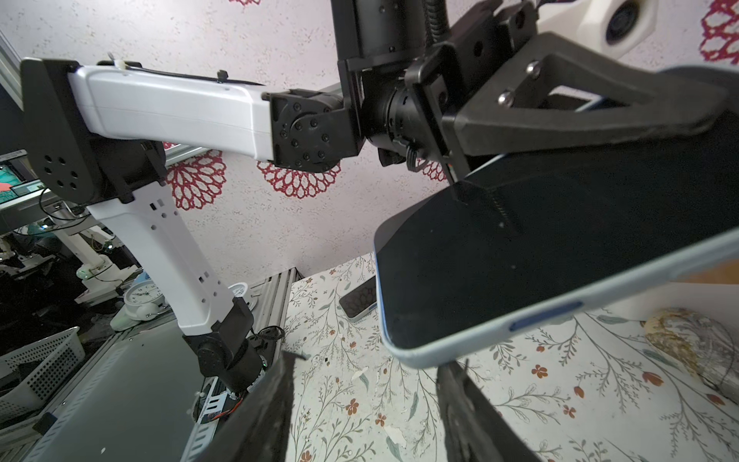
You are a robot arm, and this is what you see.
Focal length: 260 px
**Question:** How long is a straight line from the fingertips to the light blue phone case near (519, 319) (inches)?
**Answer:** Close to 2.1 inches.

